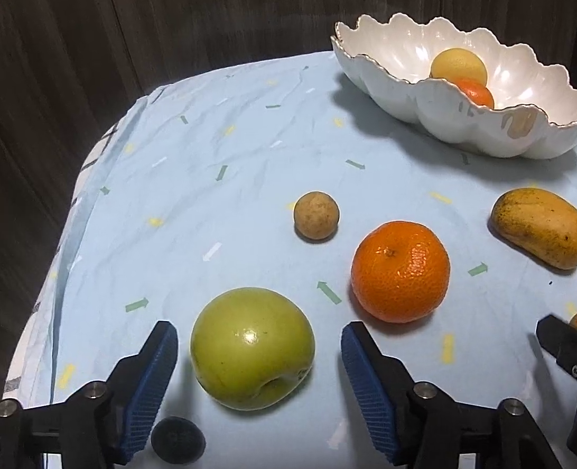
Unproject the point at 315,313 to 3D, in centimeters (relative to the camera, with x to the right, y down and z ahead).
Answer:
(1.3, 3.8, 15.4)

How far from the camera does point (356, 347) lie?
101 mm

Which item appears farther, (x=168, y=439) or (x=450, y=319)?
(x=450, y=319)

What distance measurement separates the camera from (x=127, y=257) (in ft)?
0.596

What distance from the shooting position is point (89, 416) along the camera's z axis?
5.6 centimetres

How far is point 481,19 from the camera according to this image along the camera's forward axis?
470 mm

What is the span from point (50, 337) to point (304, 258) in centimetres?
15.2

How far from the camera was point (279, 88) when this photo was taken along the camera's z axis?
33.0cm

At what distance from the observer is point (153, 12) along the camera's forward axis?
42.2 centimetres

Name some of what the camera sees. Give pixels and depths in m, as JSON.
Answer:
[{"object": "green apple", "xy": [253, 348], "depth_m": 0.101}]

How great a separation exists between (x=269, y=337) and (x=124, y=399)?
0.171 feet

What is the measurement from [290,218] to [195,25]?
461mm

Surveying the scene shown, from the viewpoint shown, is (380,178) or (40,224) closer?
(380,178)

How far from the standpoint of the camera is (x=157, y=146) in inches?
10.51

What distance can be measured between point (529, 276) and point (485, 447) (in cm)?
13.8

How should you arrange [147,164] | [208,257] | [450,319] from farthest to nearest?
[147,164] > [208,257] > [450,319]

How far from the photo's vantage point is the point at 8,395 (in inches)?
4.72

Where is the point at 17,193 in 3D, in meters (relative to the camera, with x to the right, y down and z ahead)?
(-0.635, -0.104, 0.567)
